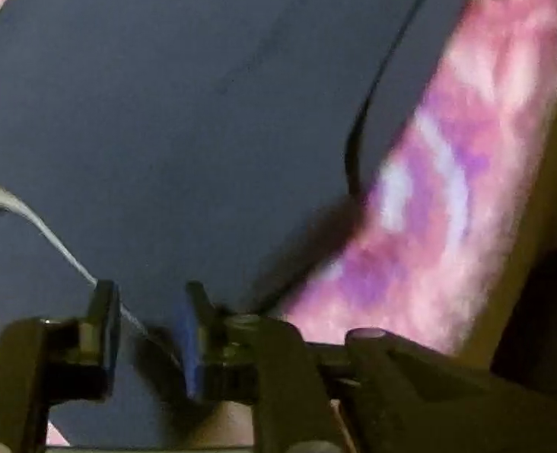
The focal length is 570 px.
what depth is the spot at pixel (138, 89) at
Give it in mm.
About 227 mm from the camera.
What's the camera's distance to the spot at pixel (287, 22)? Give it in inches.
Roughly 8.2 in from the viewpoint.
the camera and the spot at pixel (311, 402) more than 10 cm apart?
No.
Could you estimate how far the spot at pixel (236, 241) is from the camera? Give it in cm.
Around 17.4 cm.
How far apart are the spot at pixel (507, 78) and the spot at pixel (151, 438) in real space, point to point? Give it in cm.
Straight line: 15.3 cm.
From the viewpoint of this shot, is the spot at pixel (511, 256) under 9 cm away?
No.
